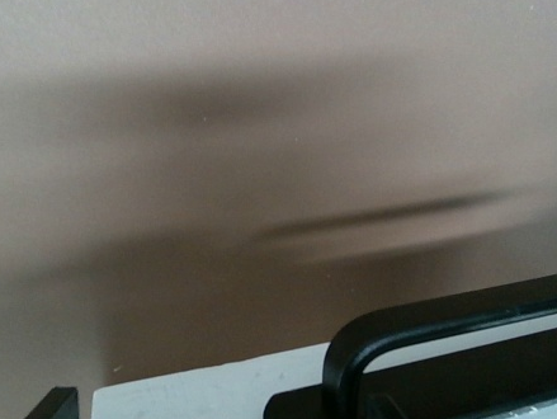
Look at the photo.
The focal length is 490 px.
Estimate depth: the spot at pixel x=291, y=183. ~11.5 inches
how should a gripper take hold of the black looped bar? close the fingers around its straight stretch, keeping clear of the surface behind it.
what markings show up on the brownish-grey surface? it has blurry dark streaks running across it, along with a few tiny pale specks.
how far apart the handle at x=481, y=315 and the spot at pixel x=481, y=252 ~8.6 inches
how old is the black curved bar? can't tell from the photo
